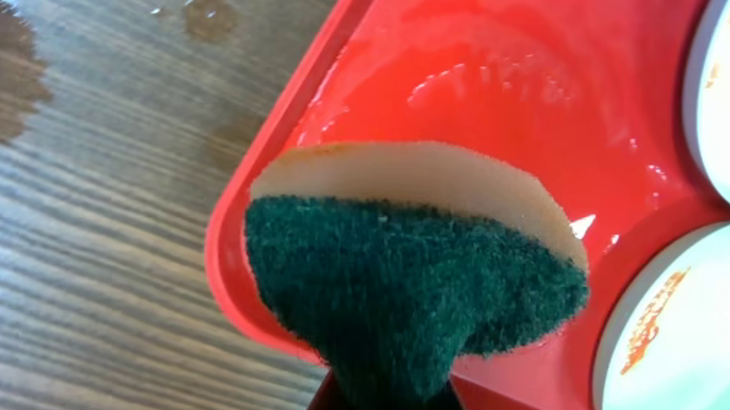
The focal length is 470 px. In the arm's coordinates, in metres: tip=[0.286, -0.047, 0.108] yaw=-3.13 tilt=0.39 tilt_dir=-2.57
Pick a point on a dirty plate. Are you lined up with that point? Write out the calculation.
Dirty plate: at (710, 329)
Where the gripper would land: (296, 211)
Offset right in the picture ~ 0.280 m
Offset up in the picture ~ -0.109 m
Picture right, in the arm's axes = (cos(yaw), sin(yaw)) = (cos(-3.13), sin(-3.13)) = (-1.000, -0.012)
Picture up, in the arm's axes = (-sin(yaw), cos(yaw)) = (0.012, -1.000)
Move = offset right * picture right + offset up * picture up = 0.280 * (-1.000, -0.012) + (-0.109) * (0.012, -1.000) = (-0.281, 0.106) m
Target = tip + move = (0.286, -0.047) + (-0.281, 0.106) = (0.005, 0.059) m
Distance to move = sqrt((-0.281)**2 + 0.106**2) = 0.300 m
Lined up (within 0.02 m)? 0.300 >= 0.02, so no
